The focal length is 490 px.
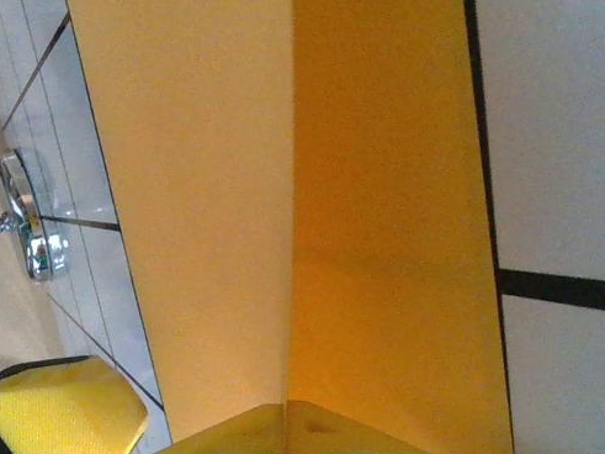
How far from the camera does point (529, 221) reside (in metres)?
0.068

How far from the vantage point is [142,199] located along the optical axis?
0.196 meters

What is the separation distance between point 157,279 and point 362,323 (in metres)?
0.129

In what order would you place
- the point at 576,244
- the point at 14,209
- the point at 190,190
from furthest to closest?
the point at 14,209 > the point at 190,190 > the point at 576,244

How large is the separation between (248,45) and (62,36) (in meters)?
0.178

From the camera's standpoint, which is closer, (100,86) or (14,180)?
(100,86)

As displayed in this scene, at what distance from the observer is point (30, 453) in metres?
0.155

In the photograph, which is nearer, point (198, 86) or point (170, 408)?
point (198, 86)

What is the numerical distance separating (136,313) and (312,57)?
0.197 metres

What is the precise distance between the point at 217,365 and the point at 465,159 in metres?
0.126

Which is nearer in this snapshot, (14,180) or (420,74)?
(420,74)

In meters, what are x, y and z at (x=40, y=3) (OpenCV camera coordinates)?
(-0.143, -0.121, 0.259)

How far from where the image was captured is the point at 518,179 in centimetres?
6.8

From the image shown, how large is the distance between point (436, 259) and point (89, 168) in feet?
0.738

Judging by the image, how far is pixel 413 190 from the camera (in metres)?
0.083

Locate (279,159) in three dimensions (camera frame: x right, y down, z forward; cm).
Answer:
(-0.5, -1.5, 10.9)

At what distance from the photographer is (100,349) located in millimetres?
366

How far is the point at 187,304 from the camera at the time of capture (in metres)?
0.181

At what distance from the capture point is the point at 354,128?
90 millimetres

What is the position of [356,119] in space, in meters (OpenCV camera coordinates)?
(0.010, -0.019, 0.089)

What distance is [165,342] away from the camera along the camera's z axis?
21.8 centimetres

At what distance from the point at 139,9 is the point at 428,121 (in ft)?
0.375

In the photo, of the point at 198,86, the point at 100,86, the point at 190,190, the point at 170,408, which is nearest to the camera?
the point at 198,86
